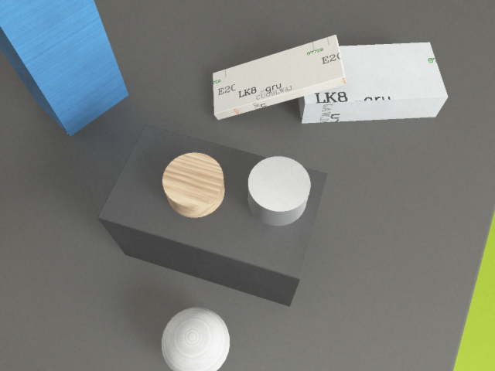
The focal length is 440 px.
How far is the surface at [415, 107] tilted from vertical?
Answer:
0°
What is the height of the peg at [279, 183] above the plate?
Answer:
1.9 centimetres
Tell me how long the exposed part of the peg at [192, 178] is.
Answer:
1.5 centimetres
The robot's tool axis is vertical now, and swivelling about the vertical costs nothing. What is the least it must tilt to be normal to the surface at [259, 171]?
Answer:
0°
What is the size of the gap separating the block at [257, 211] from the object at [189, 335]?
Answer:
2.1 centimetres
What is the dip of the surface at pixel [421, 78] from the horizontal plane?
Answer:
0°
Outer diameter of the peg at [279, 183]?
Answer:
3.3 centimetres
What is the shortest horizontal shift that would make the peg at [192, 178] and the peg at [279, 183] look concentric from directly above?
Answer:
4.7 centimetres
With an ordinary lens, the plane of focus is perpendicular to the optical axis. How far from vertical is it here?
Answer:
62°
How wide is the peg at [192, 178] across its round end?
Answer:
3.3 centimetres
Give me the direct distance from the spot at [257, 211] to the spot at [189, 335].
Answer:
7.8 centimetres
